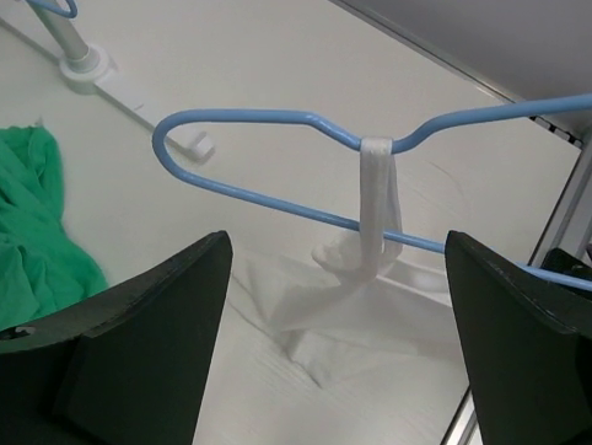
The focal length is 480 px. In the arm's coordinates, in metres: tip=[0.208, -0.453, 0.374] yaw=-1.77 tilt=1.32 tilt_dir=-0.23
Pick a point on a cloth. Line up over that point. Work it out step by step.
Cloth: pixel (15, 271)
Spot straight below the gripper: (305, 359)
Gap right in the picture ≈ -0.251 m
Gap up in the picture ≈ 0.060 m
Picture right, in the arm's axes = (cos(yaw), sin(yaw)) = (cos(-1.77), sin(-1.77)) = (-0.198, -0.980)
Picture up, in the arm's axes = (-sin(yaw), cos(yaw)) = (0.980, -0.198)
Move = gap right × picture right + gap up × picture up = -0.251 × (-0.198, -0.980) + 0.060 × (0.980, -0.198) = (0.108, 0.234) m
New position = tip + move = (0.208, -0.453) + (0.108, 0.234) = (0.316, -0.219) m
Distance to move = √(0.108² + 0.234²) = 0.258 m
Lined up before the move (within 0.02 m)? 0.258 ≥ 0.02, so no
